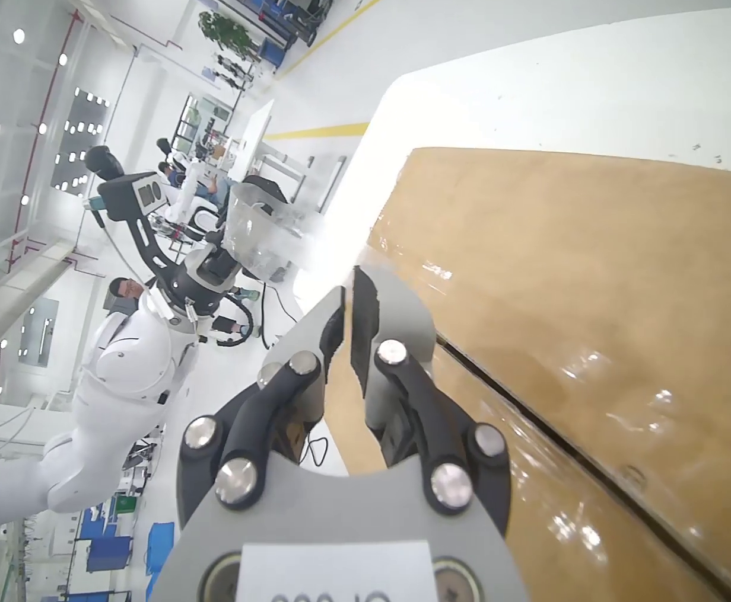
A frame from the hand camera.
[INFO] nearer item, the spot at pixel 143,6 vs the spot at pixel 465,304: The spot at pixel 465,304
[INFO] spatial distance the spot at pixel 328,121 to the spot at pixel 143,6: 5.39 m
[INFO] nearer to lens (the spot at pixel 156,550 / the spot at pixel 564,122): The spot at pixel 564,122
